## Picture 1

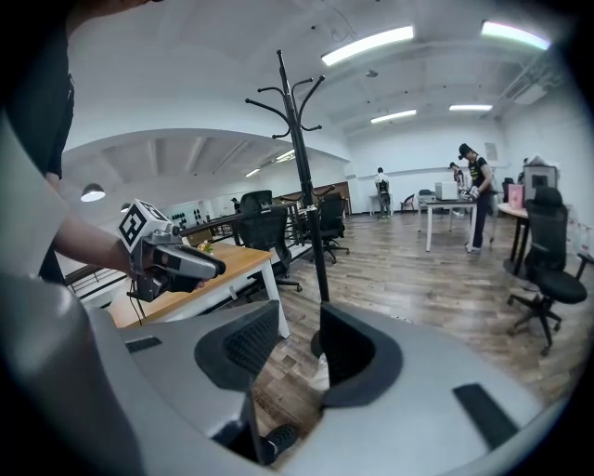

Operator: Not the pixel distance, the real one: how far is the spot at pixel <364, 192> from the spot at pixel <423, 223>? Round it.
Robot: roughly 8ft
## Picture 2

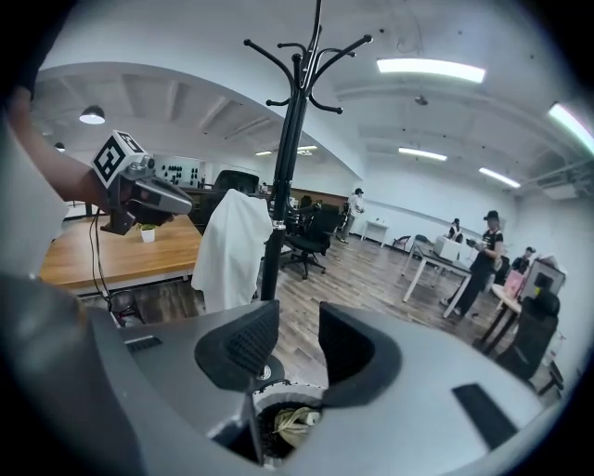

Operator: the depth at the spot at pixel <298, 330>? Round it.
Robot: roughly 4ft
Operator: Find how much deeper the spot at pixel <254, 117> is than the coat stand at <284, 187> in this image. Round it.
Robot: roughly 11ft
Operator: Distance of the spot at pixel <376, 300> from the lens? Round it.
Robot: roughly 5ft
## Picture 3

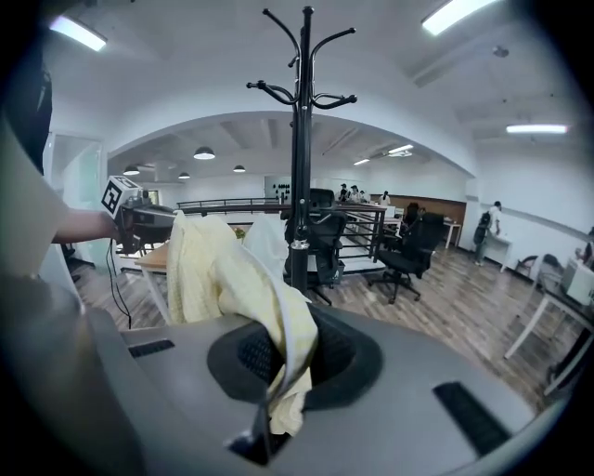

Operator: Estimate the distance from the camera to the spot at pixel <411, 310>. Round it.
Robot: roughly 4ft
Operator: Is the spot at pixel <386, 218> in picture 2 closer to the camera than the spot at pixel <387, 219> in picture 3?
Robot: no
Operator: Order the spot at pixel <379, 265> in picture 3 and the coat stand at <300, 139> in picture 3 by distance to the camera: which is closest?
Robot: the coat stand at <300, 139> in picture 3
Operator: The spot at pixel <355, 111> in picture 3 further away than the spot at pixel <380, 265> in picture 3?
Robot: no
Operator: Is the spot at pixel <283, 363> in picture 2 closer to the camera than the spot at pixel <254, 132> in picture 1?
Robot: yes
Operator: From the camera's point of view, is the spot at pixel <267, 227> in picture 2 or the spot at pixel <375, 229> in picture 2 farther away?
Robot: the spot at pixel <375, 229> in picture 2
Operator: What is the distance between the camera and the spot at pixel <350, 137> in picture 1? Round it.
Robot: roughly 14ft
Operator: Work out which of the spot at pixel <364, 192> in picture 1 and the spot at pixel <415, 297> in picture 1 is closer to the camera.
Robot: the spot at pixel <415, 297> in picture 1
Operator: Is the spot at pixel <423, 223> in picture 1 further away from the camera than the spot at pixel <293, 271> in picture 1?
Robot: yes
